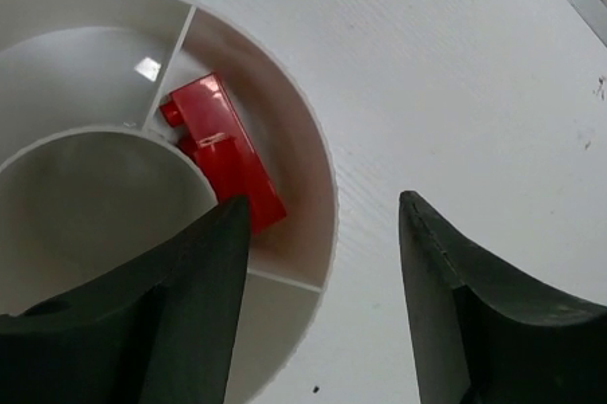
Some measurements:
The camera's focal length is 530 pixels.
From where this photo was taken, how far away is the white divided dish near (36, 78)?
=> 8.4 inches
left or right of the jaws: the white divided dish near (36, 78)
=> Left
